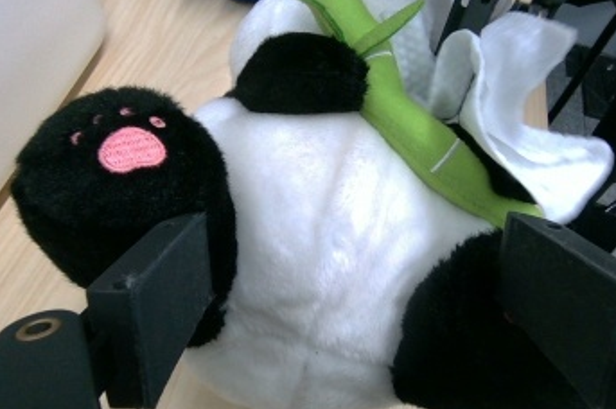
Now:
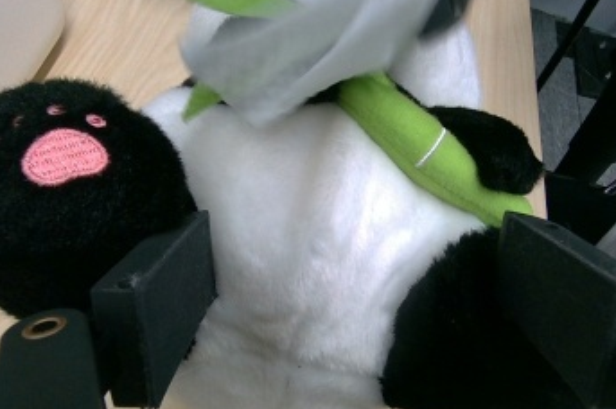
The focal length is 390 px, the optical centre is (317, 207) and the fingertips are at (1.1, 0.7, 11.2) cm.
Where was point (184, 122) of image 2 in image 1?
[227, 128]
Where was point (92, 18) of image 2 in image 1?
[128, 30]
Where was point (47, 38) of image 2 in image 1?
[90, 46]
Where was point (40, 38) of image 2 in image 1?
[84, 46]
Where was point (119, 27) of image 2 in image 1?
[153, 39]
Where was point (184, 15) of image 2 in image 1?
[215, 29]
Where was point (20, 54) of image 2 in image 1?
[67, 60]
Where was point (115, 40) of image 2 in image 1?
[150, 51]
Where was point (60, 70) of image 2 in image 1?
[98, 77]
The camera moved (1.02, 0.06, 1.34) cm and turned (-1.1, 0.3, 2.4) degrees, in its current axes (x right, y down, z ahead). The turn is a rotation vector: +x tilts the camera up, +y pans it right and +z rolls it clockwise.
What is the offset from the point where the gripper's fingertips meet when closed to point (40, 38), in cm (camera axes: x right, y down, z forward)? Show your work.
In image 1: (84, 46)
Lens distortion: small
Without the rotation = (84, 46) rotated by (1.1, -0.3, -2.4) degrees = (73, 47)
Shift in x = 73 - 40 = 33 px
Pixels from centre = 73 - 317 = -244 px
Depth = (focal length × move right - pixels from centre × move ahead) / shift = (390 × 1.02 - (-244) × 1.34) / 33 = (397.8 - (-326.96)) / 33 = 724.76 / 33 = 22.0 cm
Right of the camera ≈ -15.8 cm
Down from the camera ≈ -9.7 cm
From the fingertips = (right, down, depth) - fingertips = (-15.8, -9.7, 22.0) - (1.1, 0.7, 11.2) = (-16.9, -10.4, 10.8) cm
Would closing now pinch that exact spot? no
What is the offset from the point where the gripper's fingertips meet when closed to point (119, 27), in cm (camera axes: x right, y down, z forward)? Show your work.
In image 1: (153, 39)
Lens distortion: small
Without the rotation = (153, 39) rotated by (1.1, -0.3, -2.4) degrees = (142, 37)
Shift in x = 142 - 119 = 23 px
Pixels from centre = 142 - 317 = -175 px
Depth = (focal length × move right - pixels from centre × move ahead) / shift = (390 × 1.02 - (-175) × 1.34) / 23 = (397.8 - (-234.5)) / 23 = 632.3 / 23 = 27.5 cm
Right of the camera ≈ -14.1 cm
Down from the camera ≈ -12.8 cm
From the fingertips = (right, down, depth) - fingertips = (-14.1, -12.8, 27.5) - (1.1, 0.7, 11.2) = (-15.2, -13.5, 16.3) cm
Would closing now pinch that exact spot? no
